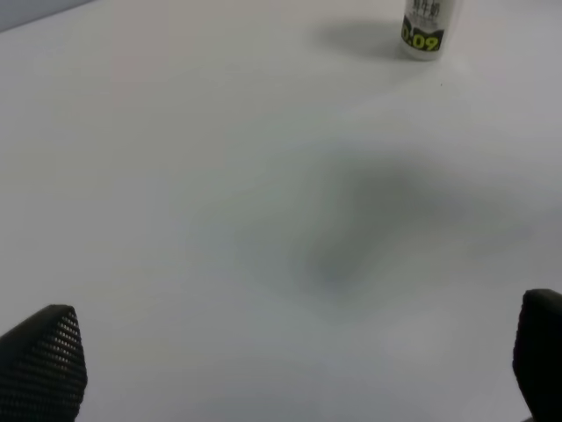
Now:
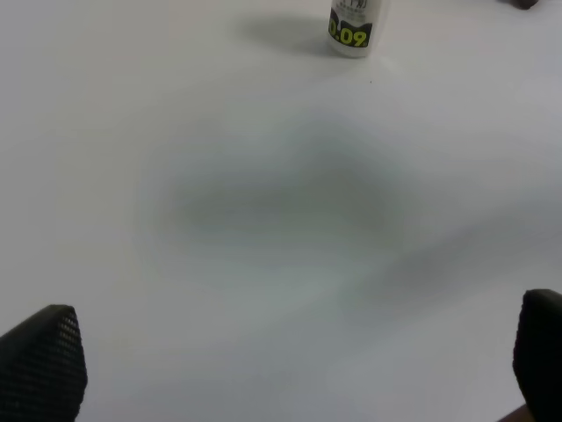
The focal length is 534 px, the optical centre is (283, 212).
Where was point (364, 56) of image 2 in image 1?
[436, 59]
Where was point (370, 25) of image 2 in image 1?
[441, 31]
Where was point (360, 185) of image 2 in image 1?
[430, 187]
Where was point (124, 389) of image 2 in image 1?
[225, 364]
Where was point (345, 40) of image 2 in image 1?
[417, 45]
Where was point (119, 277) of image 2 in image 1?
[218, 269]
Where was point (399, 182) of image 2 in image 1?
[468, 183]
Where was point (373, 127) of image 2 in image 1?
[443, 130]
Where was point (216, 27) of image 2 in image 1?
[295, 35]
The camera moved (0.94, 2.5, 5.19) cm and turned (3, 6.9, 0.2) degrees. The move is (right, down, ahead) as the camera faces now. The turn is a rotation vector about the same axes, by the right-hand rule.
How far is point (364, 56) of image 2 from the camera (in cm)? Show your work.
Same point in image 1: (436, 59)
Lens distortion: small
Corrected for the turn = (436, 59) rotated by (-3, -6.9, -0.2) degrees = (366, 92)
Shift in y = 92 − 56 = 36 px
Pixels from centre = 92 − 212 = -120 px
Depth = (focal length × move down − pixels from centre × move ahead) ÷ shift = (534 × 2.5 − (-120) × 5.19) ÷ 36 = (1335 − (-622.8)) ÷ 36 = 1957.8 ÷ 36 = 54.4 cm
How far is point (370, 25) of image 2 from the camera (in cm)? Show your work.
Same point in image 1: (441, 31)
Lens distortion: small
Corrected for the turn = (441, 31) rotated by (-3, -6.9, -0.2) degrees = (371, 66)
Shift in y = 66 − 25 = 41 px
Pixels from centre = 66 − 212 = -146 px
Depth = (focal length × move down − pixels from centre × move ahead) ÷ shift = (534 × 2.5 − (-146) × 5.19) ÷ 41 = (1335 − (-757.74)) ÷ 41 = 2092.74 ÷ 41 = 51.0 cm
